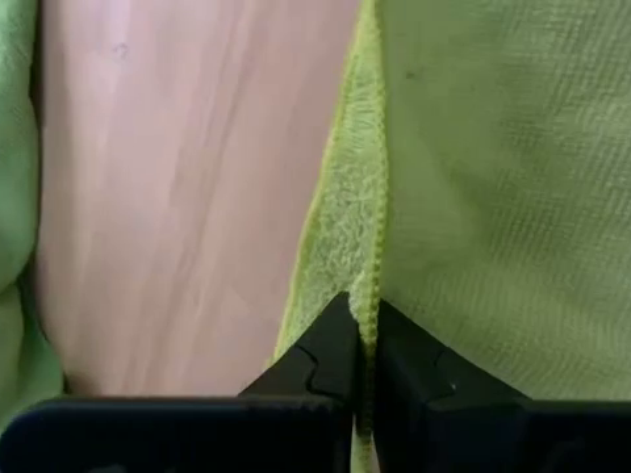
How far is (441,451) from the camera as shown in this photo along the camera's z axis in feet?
0.18

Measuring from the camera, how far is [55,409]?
0.114ft

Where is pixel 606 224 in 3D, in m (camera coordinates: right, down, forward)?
(0.072, -0.003, 0.102)

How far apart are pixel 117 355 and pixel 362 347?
7.63 inches

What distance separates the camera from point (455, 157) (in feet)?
0.38

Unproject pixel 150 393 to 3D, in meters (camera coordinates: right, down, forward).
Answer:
(-0.086, 0.082, 0.223)

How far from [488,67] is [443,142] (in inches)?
0.85

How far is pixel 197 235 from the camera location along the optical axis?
18.2cm

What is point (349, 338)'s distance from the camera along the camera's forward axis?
0.253ft

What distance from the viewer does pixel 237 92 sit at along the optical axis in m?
0.16

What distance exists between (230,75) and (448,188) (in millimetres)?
91

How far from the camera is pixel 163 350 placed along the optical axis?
0.21 meters

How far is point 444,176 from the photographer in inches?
4.56

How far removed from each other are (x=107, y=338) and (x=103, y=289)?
0.095 feet

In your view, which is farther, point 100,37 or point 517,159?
point 100,37

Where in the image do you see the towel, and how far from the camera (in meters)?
(531, 197), 0.110 meters

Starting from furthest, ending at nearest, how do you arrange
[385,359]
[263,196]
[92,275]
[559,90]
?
1. [92,275]
2. [263,196]
3. [559,90]
4. [385,359]

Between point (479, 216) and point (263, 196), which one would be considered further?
point (263, 196)
